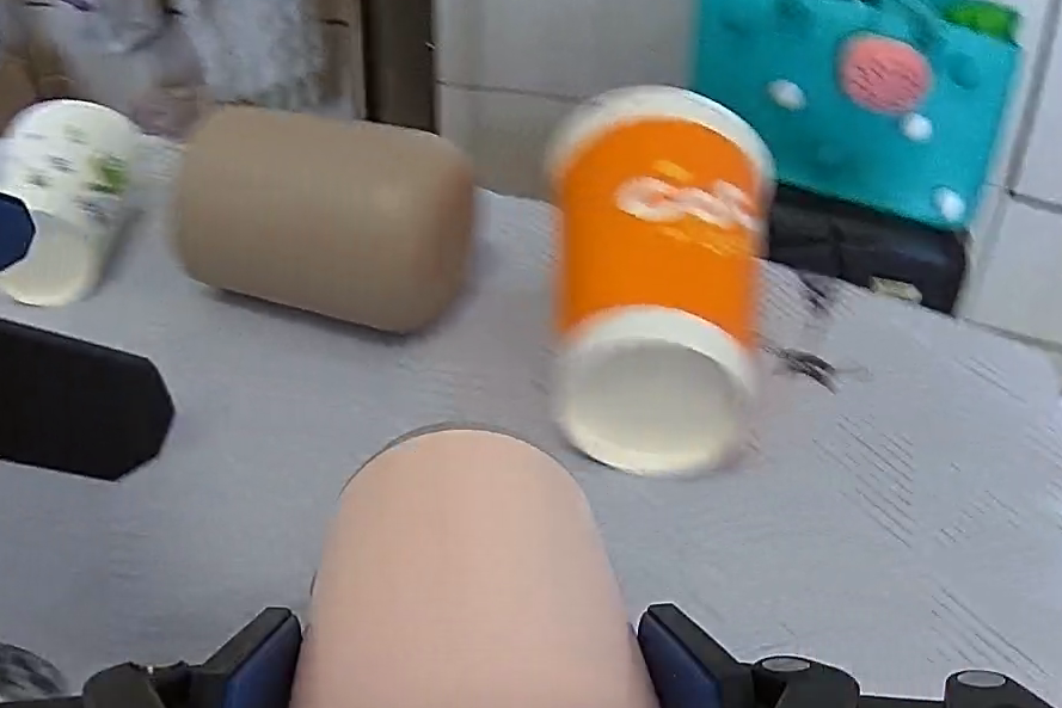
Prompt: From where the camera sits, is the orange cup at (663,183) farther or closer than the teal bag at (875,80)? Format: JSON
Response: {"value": "closer"}

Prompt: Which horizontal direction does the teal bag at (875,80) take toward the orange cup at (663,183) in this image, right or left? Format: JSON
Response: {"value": "left"}

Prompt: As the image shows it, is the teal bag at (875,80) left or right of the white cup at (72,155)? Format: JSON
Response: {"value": "right"}

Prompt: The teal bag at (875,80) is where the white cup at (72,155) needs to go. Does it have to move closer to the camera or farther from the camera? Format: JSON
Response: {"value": "farther"}

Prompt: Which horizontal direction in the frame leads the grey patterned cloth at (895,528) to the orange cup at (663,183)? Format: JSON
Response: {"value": "left"}

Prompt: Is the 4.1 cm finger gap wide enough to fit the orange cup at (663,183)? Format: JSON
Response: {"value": false}

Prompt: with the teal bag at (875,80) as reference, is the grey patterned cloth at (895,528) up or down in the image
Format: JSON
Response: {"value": "down"}

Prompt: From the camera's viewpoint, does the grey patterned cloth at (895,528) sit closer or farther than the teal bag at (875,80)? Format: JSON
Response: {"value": "closer"}

